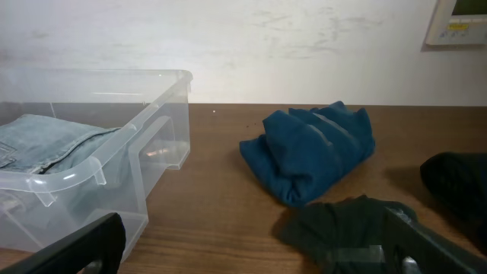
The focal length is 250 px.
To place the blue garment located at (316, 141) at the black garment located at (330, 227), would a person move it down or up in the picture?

Down.

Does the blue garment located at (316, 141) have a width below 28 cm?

Yes.

